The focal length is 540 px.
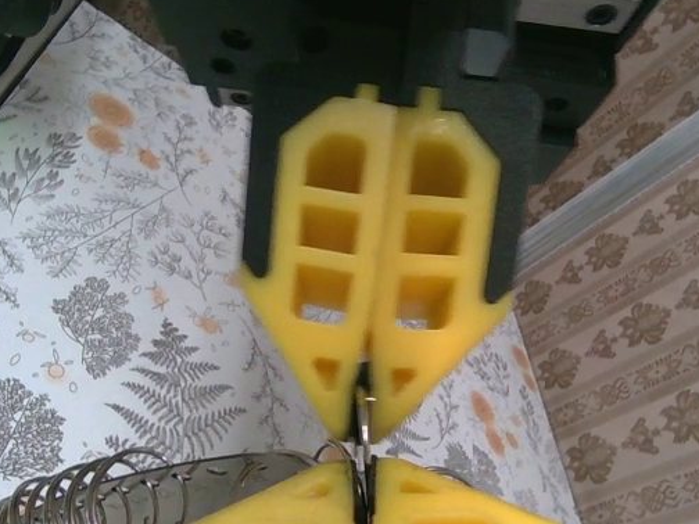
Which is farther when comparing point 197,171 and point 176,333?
point 197,171

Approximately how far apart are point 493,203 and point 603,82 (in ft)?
0.171

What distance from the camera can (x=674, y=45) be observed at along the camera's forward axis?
699 millimetres

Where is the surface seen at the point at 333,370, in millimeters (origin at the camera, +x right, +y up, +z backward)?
(-3, -20, -101)

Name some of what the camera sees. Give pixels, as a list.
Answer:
- silvery coiled keyring [75, 517]

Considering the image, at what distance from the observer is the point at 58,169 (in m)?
0.408

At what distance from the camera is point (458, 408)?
58.8cm

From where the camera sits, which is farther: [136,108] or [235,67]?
[136,108]

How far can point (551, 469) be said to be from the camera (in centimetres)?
65.4

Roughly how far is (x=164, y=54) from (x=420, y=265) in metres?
0.589

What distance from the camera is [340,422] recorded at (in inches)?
3.91

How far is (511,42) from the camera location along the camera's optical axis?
0.099 metres

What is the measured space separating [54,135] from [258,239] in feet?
1.318

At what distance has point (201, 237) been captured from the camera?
18.53 inches

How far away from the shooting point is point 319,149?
9.9 centimetres

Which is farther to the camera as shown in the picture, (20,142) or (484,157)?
(20,142)

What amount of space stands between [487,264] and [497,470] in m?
0.542

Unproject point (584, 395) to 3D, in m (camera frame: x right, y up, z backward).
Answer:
(0.330, -0.188, -0.746)
